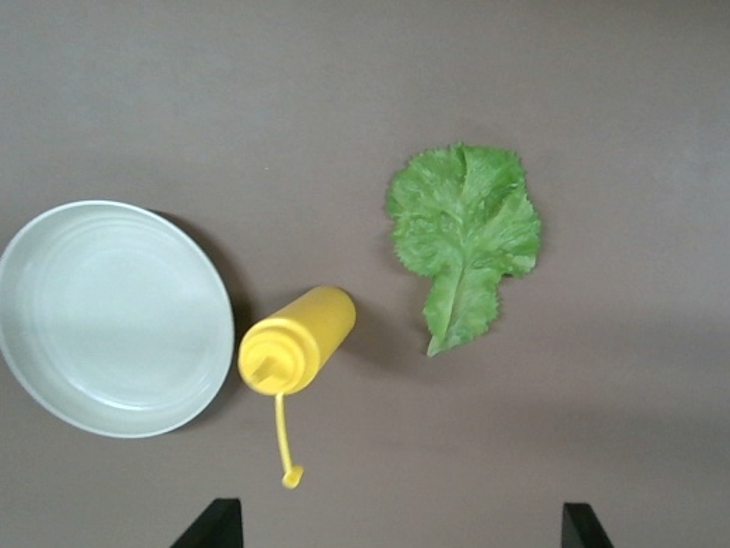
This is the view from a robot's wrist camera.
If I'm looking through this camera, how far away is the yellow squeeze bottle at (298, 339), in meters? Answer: approx. 0.316 meters
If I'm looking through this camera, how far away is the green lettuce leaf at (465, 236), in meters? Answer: approx. 0.423 meters
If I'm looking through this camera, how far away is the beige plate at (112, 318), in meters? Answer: approx. 0.456 meters
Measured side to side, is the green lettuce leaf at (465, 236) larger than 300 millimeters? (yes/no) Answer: no
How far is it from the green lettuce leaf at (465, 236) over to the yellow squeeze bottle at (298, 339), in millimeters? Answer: approx. 165 millimeters
